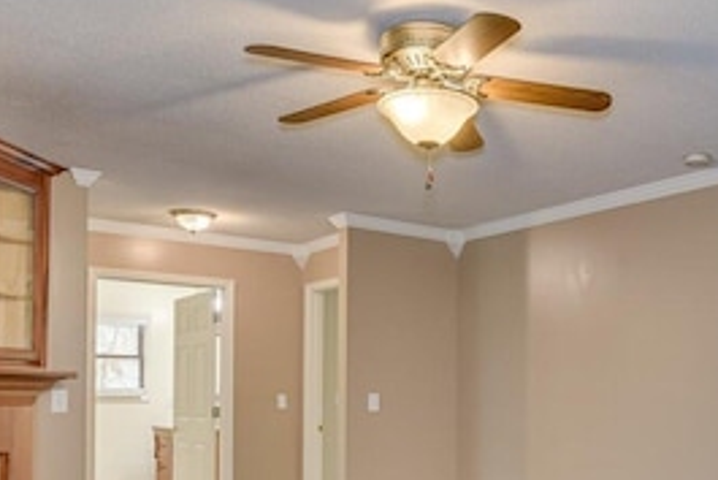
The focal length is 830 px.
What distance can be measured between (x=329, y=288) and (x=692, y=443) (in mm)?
3343

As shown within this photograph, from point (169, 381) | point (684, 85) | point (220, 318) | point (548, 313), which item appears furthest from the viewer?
point (169, 381)

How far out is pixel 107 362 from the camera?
9118 mm

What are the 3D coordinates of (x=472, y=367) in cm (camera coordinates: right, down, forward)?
(86, 95, 608)

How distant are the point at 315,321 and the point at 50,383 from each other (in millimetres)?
2597

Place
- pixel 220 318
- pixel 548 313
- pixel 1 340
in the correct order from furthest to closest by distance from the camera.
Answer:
pixel 220 318 > pixel 548 313 > pixel 1 340

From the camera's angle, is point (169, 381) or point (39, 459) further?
point (169, 381)

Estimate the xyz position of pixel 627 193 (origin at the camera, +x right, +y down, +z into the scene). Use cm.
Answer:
(164, -28, 494)

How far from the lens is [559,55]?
9.87 feet

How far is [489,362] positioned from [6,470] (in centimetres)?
311

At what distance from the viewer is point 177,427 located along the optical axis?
23.4 feet

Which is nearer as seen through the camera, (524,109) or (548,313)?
(524,109)

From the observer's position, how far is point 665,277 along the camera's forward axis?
4.67 meters

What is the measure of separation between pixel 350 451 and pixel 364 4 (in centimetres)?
364

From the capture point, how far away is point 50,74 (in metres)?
3.54

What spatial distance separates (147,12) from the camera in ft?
9.59

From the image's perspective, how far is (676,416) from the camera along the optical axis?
14.6ft

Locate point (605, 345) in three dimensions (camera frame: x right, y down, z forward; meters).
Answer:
(1.56, 0.66, 5.01)

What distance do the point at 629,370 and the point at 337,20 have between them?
9.74 ft

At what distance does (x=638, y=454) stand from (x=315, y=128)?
104 inches

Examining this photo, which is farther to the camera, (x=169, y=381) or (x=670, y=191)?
(x=169, y=381)

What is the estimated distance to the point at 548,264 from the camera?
18.2ft

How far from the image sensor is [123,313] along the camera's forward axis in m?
9.32
